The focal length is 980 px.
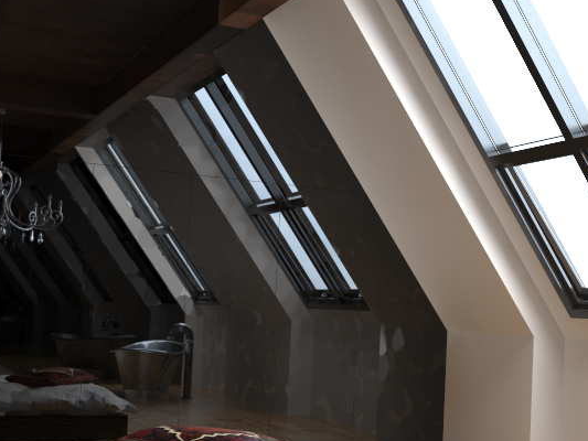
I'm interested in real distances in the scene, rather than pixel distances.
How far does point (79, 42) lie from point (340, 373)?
291cm

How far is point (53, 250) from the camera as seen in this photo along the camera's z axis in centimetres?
638

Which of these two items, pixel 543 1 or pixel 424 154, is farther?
pixel 424 154

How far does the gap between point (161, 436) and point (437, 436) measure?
3444 mm

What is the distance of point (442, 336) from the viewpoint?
24.5 feet

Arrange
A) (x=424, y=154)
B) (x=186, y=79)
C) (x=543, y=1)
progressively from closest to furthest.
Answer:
1. (x=543, y=1)
2. (x=424, y=154)
3. (x=186, y=79)

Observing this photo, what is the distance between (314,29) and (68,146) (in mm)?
1781

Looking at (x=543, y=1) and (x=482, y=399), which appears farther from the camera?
(x=482, y=399)

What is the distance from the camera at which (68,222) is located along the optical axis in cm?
643

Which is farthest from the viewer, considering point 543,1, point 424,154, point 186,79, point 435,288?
point 435,288

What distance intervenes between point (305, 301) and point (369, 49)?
1.92m

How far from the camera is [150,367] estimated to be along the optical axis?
6.57m

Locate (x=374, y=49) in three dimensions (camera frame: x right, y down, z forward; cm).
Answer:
(51, -107, 615)

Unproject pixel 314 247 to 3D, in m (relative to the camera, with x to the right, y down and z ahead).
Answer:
(0.15, 0.20, 7.10)

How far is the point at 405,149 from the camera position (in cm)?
648

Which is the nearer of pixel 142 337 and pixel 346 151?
pixel 142 337

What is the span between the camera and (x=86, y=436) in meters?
6.37

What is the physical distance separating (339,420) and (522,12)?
329 cm

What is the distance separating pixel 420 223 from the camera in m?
6.88

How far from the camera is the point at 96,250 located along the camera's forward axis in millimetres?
6484

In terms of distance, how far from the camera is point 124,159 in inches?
260

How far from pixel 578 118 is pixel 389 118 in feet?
4.68

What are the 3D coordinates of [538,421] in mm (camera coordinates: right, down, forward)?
(1653, 1359, 6467)
